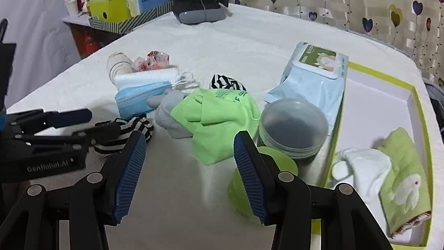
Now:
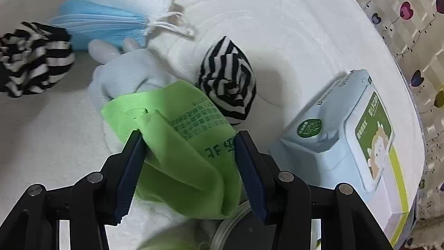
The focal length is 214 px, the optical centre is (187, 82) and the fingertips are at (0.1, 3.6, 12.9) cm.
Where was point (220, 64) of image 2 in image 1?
[218, 84]
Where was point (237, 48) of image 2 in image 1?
[223, 76]
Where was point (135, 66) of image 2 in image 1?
[177, 94]
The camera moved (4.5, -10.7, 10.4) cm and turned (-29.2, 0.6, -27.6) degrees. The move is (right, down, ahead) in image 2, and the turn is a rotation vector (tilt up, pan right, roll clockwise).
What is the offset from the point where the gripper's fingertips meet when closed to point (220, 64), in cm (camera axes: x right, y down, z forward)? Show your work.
In image 1: (218, 84)
Lens distortion: small
With the camera's turn undone = (218, 84) rotated by (29.2, -0.6, 27.6) degrees = (242, -13)
Shift in y = -13 − 64 = -77 px
Pixels from centre = -13 − 82 = -95 px
Depth = (focal length × move down − pixels from centre × move ahead) / shift = (214 × (-10.7) − (-95) × 10.4) / (-77) = (-2289.8 − (-988)) / (-77) = -1301.8 / (-77) = 16.9 cm
Right of the camera = (x − centre x) × depth / focal length = (220 − 187) × 16.9 / 214 = 2.6 cm
Down from the camera = (y − centre y) × depth / focal length = (64 − 82) × 16.9 / 214 = -1.4 cm
Offset = (right, down, depth) − fingertips = (2.6, -1.4, 16.9) − (0.1, 3.6, 12.9) = (2.5, -5.0, 4.0) cm
Between the fingers? no
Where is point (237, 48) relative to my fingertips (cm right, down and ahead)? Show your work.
In image 1: (223, 76)
Lens distortion: small
With the camera's turn undone = (223, 76) rotated by (29.2, -0.6, 27.6) degrees = (252, -19)
Shift in y = -19 − 48 = -67 px
Pixels from centre = -19 − 82 = -101 px
Depth = (focal length × move down − pixels from centre × move ahead) / shift = (214 × (-10.7) − (-101) × 10.4) / (-67) = (-2289.8 − (-1050.4)) / (-67) = -1239.4 / (-67) = 18.5 cm
Right of the camera ≈ 4.4 cm
Down from the camera ≈ -3.1 cm
Offset = (right, down, depth) − fingertips = (4.4, -3.1, 18.5) − (0.1, 3.6, 12.9) = (4.3, -6.7, 5.6) cm
Between the fingers? no
